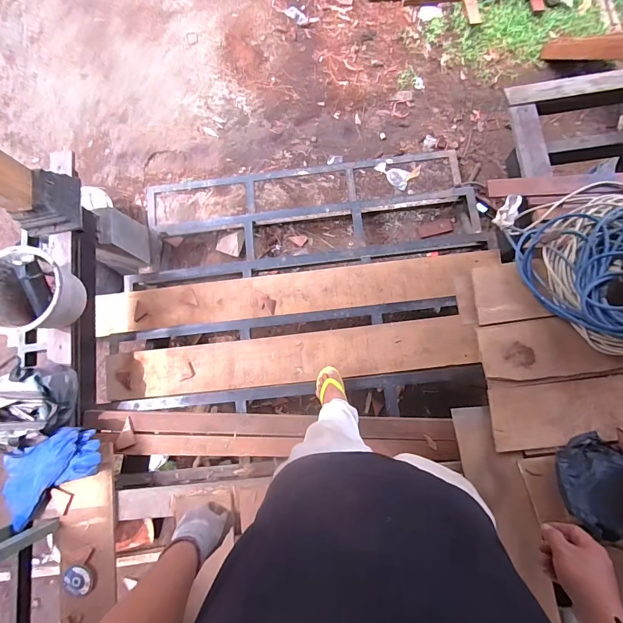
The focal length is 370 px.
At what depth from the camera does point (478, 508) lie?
0.531 meters

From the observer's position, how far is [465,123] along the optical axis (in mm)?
2035

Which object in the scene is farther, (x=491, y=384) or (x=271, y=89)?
(x=271, y=89)

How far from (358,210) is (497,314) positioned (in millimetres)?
930

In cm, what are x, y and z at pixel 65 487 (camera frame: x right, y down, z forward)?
(-80.1, 57.2, 120.4)

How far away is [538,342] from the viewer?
1131 millimetres

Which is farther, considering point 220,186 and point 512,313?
point 220,186

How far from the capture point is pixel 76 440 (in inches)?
46.56

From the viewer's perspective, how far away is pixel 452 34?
2.122 m

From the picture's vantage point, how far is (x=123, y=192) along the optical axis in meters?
2.056

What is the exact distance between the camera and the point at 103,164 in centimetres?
210.3

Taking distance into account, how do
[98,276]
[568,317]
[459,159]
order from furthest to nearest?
[459,159] → [98,276] → [568,317]

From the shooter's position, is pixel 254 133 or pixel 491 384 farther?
pixel 254 133

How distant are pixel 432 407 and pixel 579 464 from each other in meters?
0.862

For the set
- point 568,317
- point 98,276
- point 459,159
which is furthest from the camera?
point 459,159

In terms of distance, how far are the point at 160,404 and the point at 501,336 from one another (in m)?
1.230

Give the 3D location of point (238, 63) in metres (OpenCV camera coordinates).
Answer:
(-0.419, -1.421, 2.121)

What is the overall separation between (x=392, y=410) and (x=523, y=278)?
0.613 metres

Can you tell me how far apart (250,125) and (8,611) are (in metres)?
2.301

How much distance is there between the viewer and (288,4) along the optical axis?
2.189 metres

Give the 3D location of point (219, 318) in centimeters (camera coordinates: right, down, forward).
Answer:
(-40.2, 3.0, 160.9)

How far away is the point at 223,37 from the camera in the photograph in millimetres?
2143

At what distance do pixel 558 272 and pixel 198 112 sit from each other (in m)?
2.009
